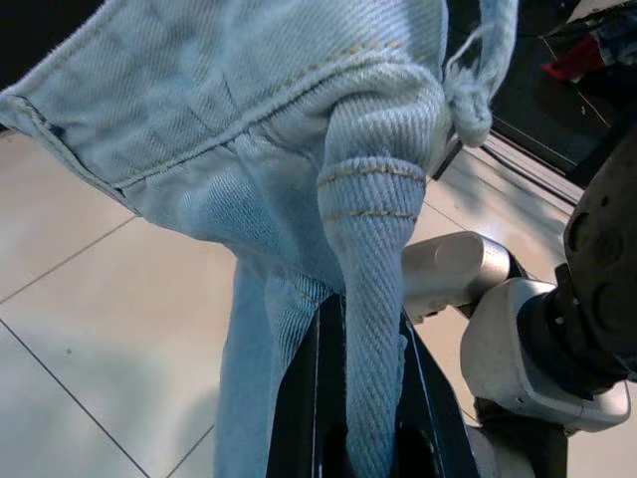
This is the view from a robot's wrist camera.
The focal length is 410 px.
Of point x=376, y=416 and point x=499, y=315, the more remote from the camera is point x=499, y=315.
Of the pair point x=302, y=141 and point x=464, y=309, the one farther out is point x=464, y=309.
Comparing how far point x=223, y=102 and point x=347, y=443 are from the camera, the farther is point x=223, y=102.
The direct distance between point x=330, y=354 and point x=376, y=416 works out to 13 mm.
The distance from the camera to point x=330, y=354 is 71 mm.
